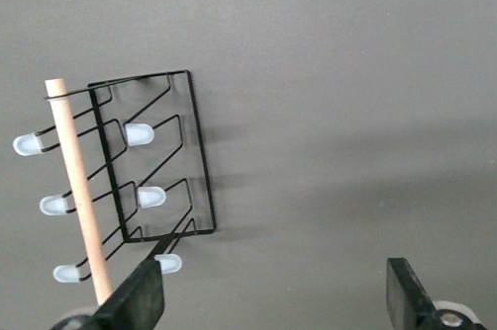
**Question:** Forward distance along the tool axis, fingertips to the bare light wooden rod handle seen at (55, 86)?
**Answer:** Around 6.6 inches forward.

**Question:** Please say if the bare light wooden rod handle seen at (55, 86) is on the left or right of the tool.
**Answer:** Left for the bare light wooden rod handle seen at (55, 86).

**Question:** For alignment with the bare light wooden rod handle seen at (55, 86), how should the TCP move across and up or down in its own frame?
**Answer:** To center the bare light wooden rod handle seen at (55, 86) on the tool axis, the gripper moves 7.8 inches left and 3.7 inches up.

